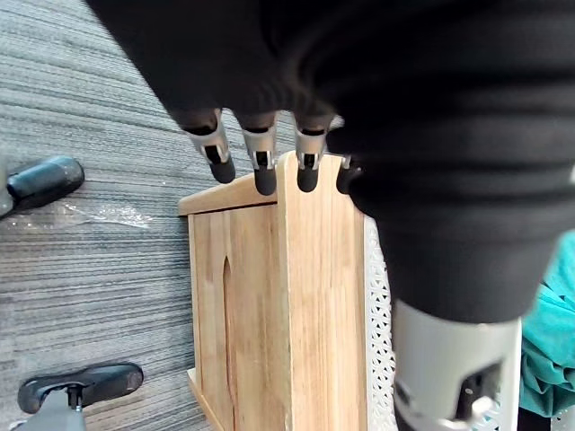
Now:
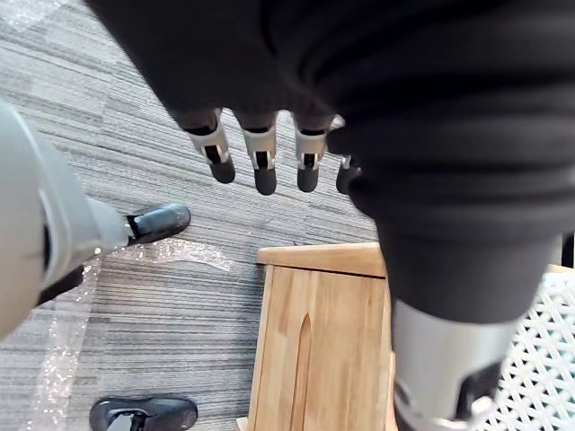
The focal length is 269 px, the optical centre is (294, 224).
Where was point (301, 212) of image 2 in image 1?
hidden
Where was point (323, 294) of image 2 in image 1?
[236, 232]
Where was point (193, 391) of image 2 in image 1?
[134, 355]
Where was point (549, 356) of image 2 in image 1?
hidden
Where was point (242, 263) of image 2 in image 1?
[162, 218]
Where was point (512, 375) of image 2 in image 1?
hidden
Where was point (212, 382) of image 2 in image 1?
[153, 342]
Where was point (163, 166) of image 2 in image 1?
[34, 111]
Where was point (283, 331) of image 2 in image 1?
[210, 279]
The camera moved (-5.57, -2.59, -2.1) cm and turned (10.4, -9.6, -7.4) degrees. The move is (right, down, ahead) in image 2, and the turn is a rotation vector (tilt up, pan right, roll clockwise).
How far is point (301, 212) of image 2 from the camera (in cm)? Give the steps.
Same point in image 1: hidden, so can't triangulate
Estimated depth ≈ 66.7 cm
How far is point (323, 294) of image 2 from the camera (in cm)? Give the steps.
Same point in image 1: (236, 232)
Lens distortion: small
Corrected for the turn = (236, 232) rotated by (-10.4, 9.6, 7.4) degrees = (278, 276)
Parallax in x = 278 − 323 = -45 px
Pixels from centre = 278 − 294 = -16 px
Depth = (focal length × move right − pixels from centre × move ahead) / parallax = (269 × (-5.57) − (-16) × (-2.1)) / (-45) = (-1498.33 − 33.6) / (-45) = -1531.93 / (-45) = 34.0 cm
